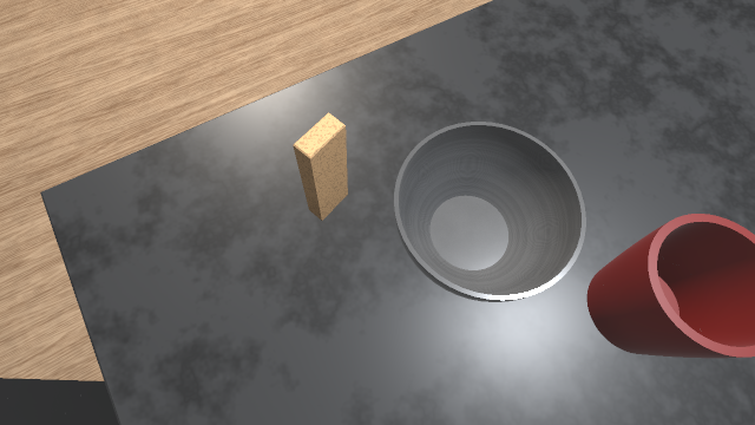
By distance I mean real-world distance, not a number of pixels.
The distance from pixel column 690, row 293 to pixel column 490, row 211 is 140 mm.
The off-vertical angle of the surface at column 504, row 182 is 40 deg.
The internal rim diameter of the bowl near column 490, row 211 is 114 mm.
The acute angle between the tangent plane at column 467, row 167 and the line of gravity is 37 deg.
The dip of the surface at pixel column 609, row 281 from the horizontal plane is 84 deg.
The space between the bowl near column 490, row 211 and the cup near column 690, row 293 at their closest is 26 mm.
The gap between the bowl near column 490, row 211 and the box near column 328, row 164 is 34 mm.
